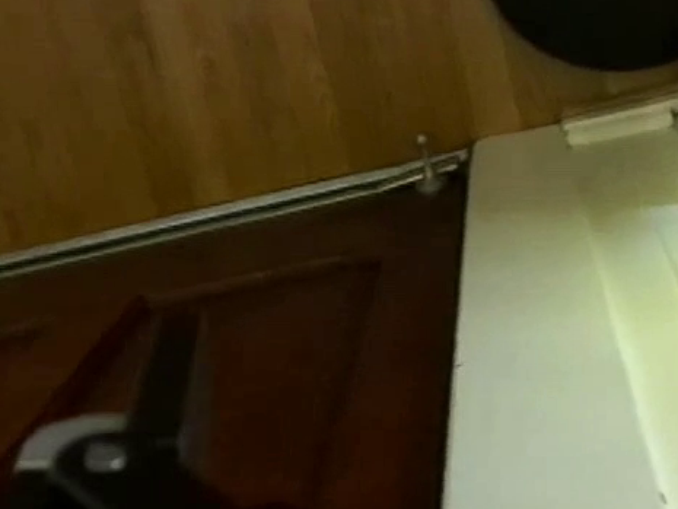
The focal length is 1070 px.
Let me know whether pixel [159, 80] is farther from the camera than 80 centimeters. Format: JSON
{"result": true}
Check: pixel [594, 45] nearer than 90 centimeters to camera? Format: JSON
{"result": false}
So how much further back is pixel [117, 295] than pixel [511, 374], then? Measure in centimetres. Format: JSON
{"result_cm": 55}
